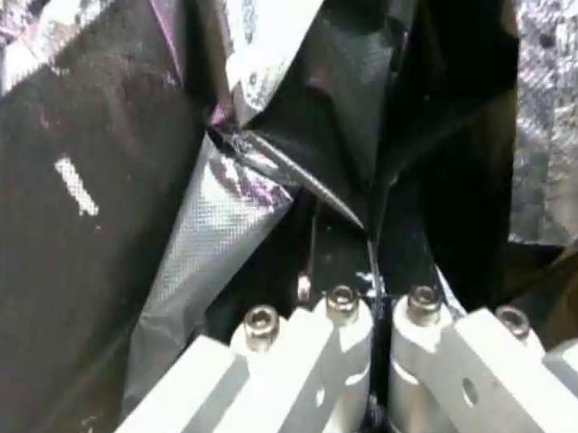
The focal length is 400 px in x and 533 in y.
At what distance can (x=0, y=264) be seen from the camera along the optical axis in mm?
158

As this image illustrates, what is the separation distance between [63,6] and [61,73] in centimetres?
1.8

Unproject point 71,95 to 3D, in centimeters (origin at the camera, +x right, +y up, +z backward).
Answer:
(-8.0, 3.4, -15.4)

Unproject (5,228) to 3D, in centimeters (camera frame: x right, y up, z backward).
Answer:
(-10.5, -0.3, -15.6)

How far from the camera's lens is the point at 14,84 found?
0.145m

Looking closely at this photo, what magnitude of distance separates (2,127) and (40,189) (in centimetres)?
2.0

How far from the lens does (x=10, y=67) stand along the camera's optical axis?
14.3cm

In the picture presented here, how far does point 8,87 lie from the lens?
0.475 feet

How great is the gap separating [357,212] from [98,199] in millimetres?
108

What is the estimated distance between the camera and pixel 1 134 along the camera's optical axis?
0.485 feet

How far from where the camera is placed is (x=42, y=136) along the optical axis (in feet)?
0.504

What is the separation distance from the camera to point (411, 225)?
120 mm

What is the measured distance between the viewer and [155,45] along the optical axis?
0.526 feet
